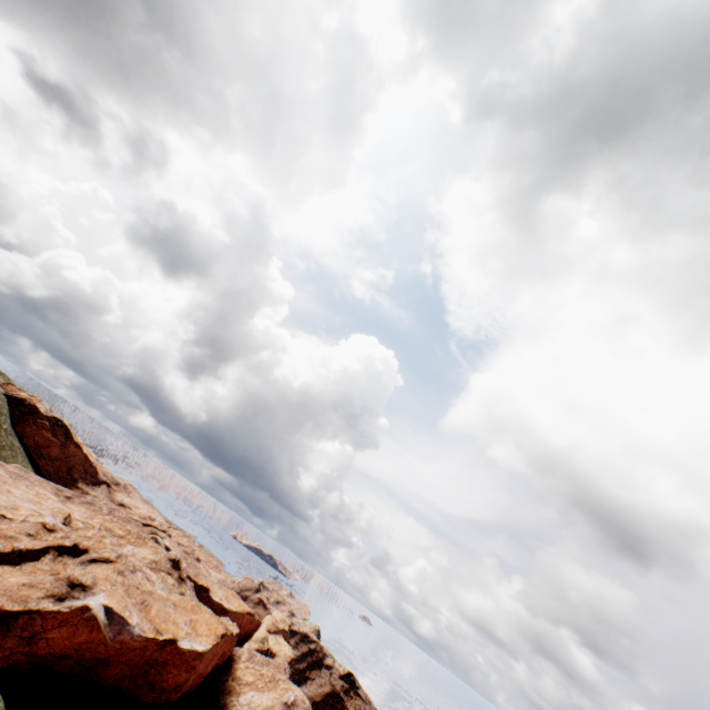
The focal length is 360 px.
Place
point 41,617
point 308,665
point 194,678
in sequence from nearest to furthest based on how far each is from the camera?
point 41,617, point 194,678, point 308,665

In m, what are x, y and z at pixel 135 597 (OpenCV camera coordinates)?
(-25.02, 27.68, 40.53)

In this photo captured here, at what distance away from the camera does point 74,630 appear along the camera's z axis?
29.2 metres

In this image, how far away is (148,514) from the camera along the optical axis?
79.2 meters

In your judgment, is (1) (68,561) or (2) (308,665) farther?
(2) (308,665)

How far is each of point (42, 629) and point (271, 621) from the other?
56.6 meters

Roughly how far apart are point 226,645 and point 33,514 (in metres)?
28.5

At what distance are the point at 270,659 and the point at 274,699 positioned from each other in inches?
328

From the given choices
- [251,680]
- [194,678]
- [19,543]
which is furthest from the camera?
[251,680]

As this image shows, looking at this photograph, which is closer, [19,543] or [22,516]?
[19,543]

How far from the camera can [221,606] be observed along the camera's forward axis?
65.6 meters

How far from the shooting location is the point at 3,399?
2312 inches

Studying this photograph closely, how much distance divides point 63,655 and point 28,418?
159 ft

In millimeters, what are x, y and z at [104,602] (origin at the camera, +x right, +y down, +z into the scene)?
(-22858, 22656, 32438)

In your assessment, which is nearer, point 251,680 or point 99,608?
point 99,608

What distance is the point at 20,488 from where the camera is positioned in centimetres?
4441

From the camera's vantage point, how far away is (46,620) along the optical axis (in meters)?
28.6

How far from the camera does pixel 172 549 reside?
65.6 meters

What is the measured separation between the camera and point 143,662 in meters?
35.7

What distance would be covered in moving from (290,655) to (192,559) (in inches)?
1072

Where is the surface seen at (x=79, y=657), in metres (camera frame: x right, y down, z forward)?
(-24.02, 26.35, 30.94)

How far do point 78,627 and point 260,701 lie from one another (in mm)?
34302

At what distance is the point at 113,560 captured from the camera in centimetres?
4141
